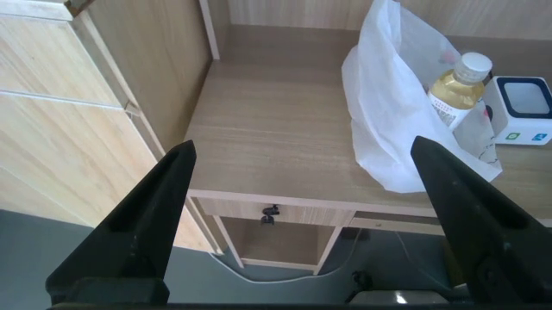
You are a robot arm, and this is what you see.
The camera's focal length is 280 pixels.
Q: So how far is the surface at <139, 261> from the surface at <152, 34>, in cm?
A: About 42.4 centimetres, straight-line.
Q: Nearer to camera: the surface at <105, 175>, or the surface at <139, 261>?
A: Should be the surface at <139, 261>.
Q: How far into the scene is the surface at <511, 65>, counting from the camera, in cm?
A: About 61.9 centimetres.
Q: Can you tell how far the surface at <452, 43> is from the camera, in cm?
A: The depth is 65.8 centimetres.
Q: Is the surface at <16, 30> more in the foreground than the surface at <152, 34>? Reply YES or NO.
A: YES
